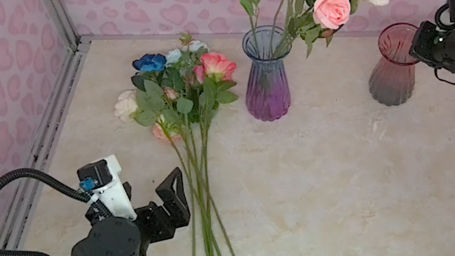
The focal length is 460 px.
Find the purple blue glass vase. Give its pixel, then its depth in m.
(268, 46), 0.961 m
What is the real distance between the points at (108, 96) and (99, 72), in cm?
9.4
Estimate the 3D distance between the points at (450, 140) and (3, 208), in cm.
98.8
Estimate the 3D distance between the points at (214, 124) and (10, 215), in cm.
47.0
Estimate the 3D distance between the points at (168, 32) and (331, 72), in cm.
45.7
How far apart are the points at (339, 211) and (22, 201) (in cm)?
67.4
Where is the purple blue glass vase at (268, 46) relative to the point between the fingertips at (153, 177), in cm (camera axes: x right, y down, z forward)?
18.1, -22.0, 25.0
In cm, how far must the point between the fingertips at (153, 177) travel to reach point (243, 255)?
27.2
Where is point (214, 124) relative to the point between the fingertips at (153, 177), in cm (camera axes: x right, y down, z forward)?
5.6, -4.6, 34.1
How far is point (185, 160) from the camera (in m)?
0.968
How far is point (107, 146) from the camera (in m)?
1.016
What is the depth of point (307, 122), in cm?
106.5
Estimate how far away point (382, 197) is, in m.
0.940
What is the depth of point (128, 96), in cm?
104.5
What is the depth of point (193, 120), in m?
1.026
